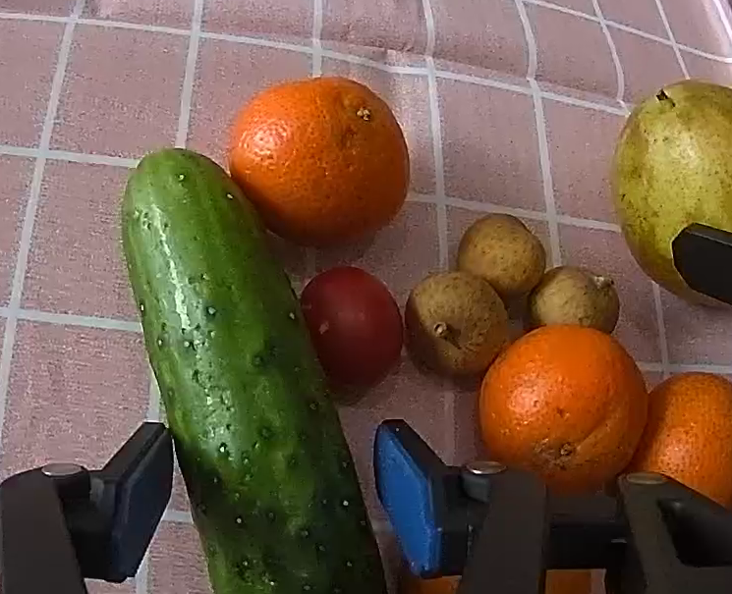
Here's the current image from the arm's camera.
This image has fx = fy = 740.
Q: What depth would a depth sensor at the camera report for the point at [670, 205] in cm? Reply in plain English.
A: The camera is 19.7 centimeters from the point at [670, 205].
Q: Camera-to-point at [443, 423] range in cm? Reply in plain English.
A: Approximately 19.5 centimeters.
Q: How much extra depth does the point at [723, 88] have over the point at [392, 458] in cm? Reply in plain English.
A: Looks like 6.2 centimeters.
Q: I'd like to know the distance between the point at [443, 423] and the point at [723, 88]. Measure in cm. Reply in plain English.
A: Just about 13.1 centimeters.
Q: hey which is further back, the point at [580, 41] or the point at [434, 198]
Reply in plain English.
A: That would be the point at [580, 41].
